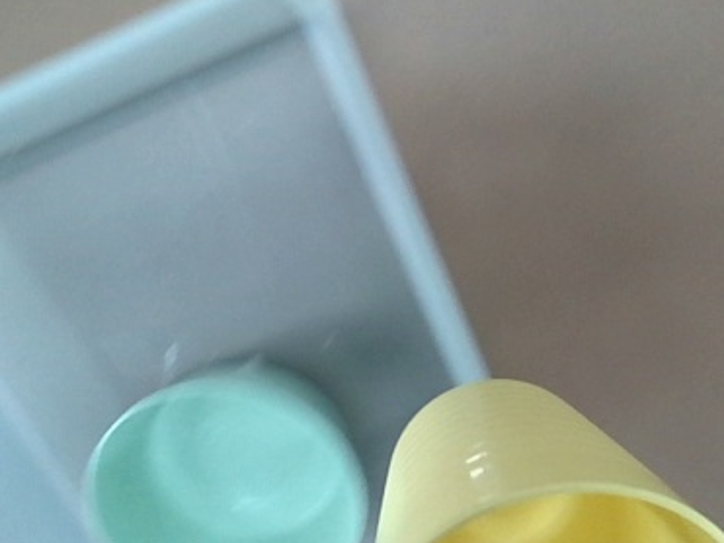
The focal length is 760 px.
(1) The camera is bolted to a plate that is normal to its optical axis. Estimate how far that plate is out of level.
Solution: 18°
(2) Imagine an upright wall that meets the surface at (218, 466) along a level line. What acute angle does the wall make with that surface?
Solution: 89°
